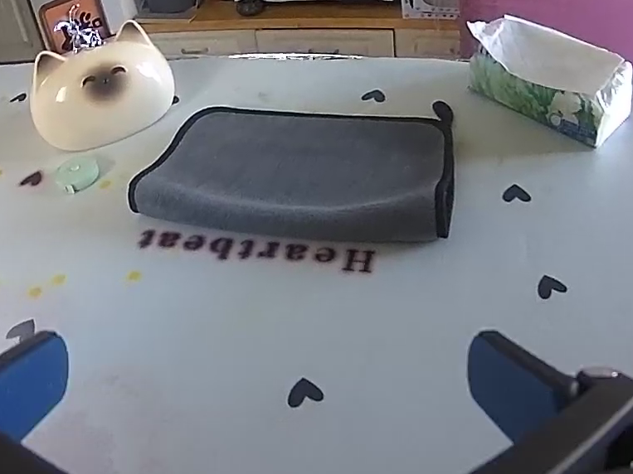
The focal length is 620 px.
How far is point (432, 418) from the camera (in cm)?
39.1
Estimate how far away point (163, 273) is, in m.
0.535
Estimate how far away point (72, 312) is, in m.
0.512
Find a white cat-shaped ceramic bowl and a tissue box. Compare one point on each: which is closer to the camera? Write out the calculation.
White cat-shaped ceramic bowl: pixel (95, 97), depth ≈ 67.3 cm
Tissue box: pixel (571, 85), depth ≈ 55.9 cm
Depths: 55.9 < 67.3
Closer to the camera: tissue box
